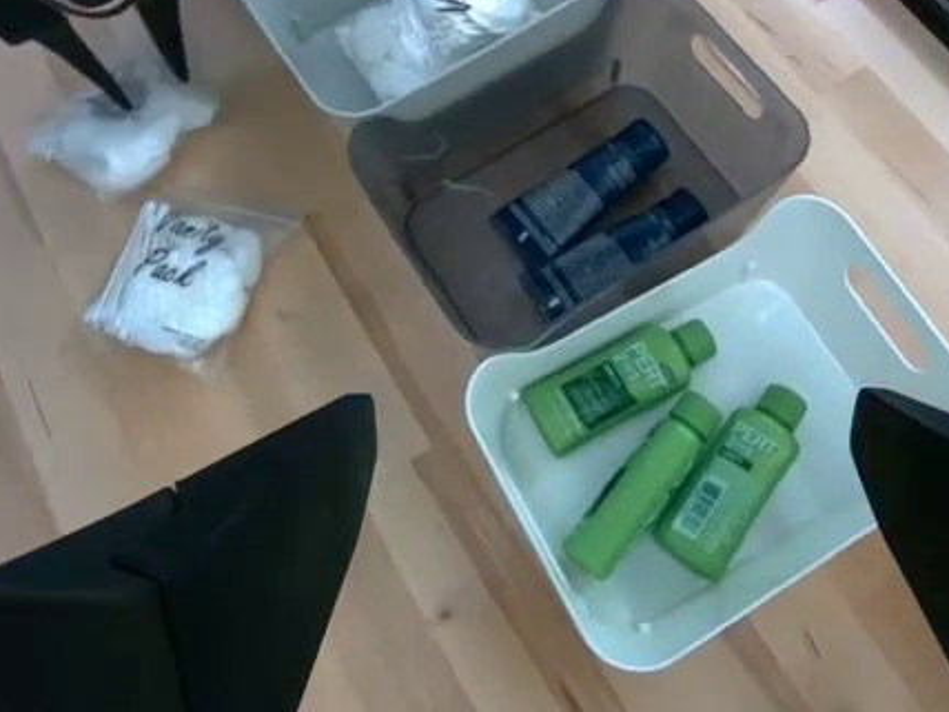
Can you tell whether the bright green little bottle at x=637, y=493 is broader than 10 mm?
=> Yes
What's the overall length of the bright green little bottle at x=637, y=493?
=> 99 mm
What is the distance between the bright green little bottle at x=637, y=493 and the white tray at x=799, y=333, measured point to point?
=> 134 mm
